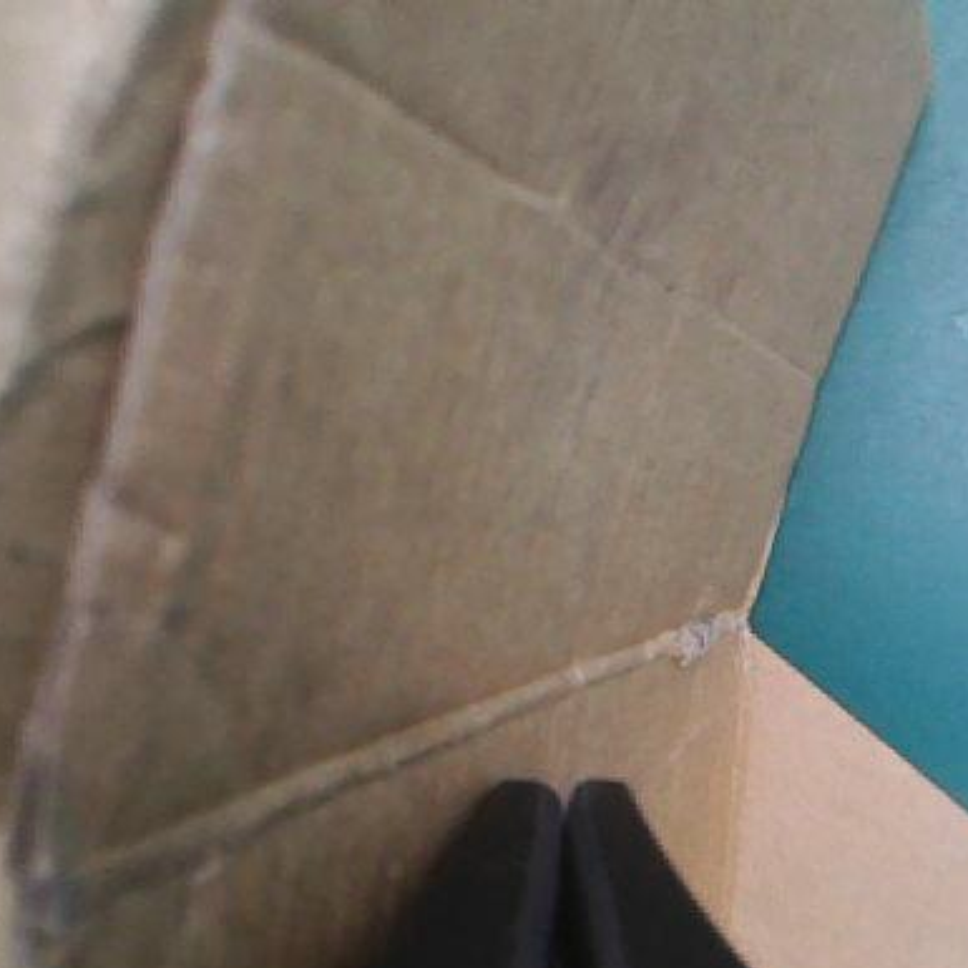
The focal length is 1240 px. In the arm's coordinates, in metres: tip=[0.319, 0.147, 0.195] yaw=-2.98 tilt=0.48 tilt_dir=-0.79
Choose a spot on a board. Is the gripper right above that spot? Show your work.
Board: pixel (398, 506)
Going straight down, the gripper lands at: (698, 759)
Offset right in the picture ≈ -0.004 m
Offset up in the picture ≈ 0.034 m
Picture right, in the arm's axes = (cos(yaw), sin(yaw)) = (cos(-2.98), sin(-2.98)) = (-0.987, -0.161)
Picture up, in the arm's axes = (-sin(yaw), cos(yaw)) = (0.161, -0.987)
Move = offset right * picture right + offset up * picture up = -0.004 * (-0.987, -0.161) + 0.034 * (0.161, -0.987) = (0.009, -0.033) m
New position = tip + move = (0.319, 0.147) + (0.009, -0.033) = (0.328, 0.114) m
Distance to move = sqrt(0.009^2 + (-0.033)^2) = 0.034 m
Lined up (within 0.02 m)? 0.034 >= 0.02, so no
